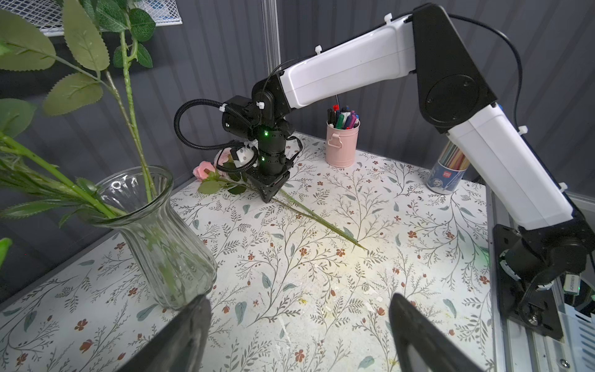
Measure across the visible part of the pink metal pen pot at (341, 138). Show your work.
Physical size ≈ 10.8 cm
Opposite edges: (340, 167), (343, 129)
Size in the image = √((343 − 340)² + (167 − 129)²) = 38 px
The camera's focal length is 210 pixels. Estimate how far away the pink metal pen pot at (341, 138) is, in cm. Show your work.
Depth = focal length × physical size / size in the image = 210 × 10.8 / 38 = 59.7 cm
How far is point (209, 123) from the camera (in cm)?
62.9
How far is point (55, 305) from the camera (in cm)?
36.1
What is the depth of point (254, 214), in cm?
50.0
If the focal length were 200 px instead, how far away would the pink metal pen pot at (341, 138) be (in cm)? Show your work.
Depth = focal length × physical size / size in the image = 200 × 10.8 / 38 = 56.8 cm
